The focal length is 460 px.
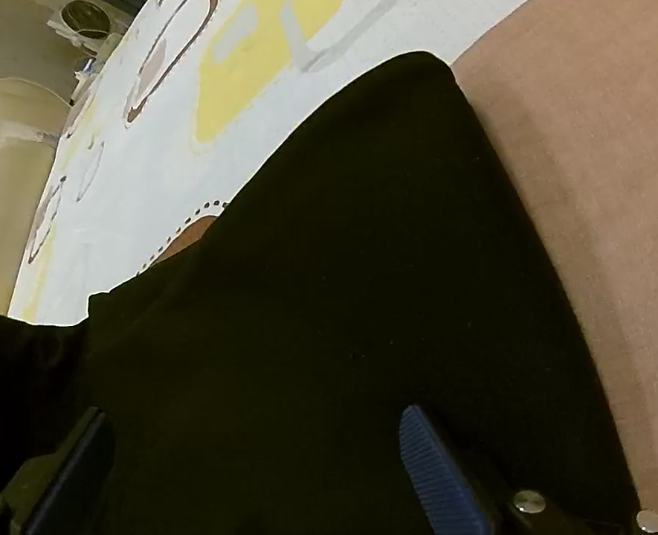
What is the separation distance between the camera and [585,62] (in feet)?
0.417

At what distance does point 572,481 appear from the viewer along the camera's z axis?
0.291ft

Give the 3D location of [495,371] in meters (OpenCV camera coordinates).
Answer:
(0.044, 0.026, 0.111)

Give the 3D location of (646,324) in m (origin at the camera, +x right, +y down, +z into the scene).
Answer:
(0.081, 0.013, 0.095)

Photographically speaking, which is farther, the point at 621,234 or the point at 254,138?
the point at 254,138

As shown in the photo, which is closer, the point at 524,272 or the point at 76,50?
the point at 524,272

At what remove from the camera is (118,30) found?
2394 millimetres

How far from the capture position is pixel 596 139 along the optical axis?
11.9 centimetres

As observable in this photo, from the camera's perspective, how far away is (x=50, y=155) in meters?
1.481

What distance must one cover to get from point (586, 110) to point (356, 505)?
14.0cm

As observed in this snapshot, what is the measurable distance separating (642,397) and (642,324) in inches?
0.71

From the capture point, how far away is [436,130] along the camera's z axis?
0.443 feet

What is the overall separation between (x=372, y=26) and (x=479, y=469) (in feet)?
0.733

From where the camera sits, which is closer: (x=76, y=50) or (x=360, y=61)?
(x=360, y=61)

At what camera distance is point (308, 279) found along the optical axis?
156 millimetres

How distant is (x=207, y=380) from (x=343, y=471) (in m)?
0.076

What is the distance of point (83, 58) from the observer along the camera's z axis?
2.339 m

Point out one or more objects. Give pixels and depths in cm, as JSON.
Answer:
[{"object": "black pants", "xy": [333, 289], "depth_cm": 14.9}]
